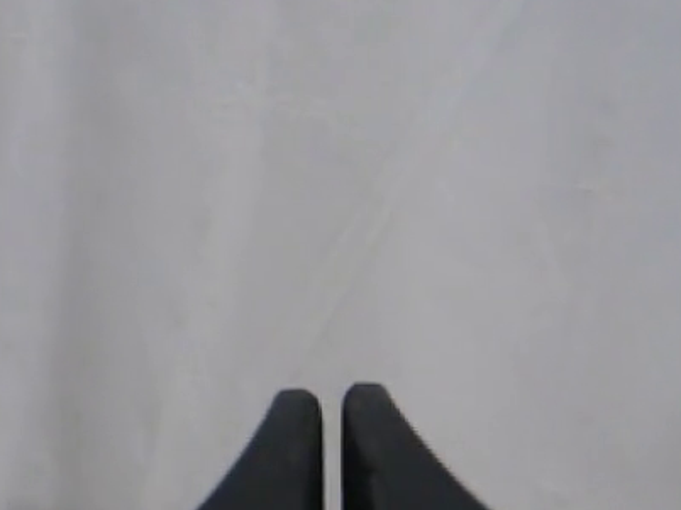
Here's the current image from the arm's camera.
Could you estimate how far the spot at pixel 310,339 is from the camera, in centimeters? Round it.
74
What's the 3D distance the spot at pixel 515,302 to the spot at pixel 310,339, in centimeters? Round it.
18
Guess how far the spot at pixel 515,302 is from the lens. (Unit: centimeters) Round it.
73
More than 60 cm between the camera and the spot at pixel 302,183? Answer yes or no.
yes
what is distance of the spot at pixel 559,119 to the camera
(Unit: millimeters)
730
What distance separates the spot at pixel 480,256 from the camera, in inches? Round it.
29
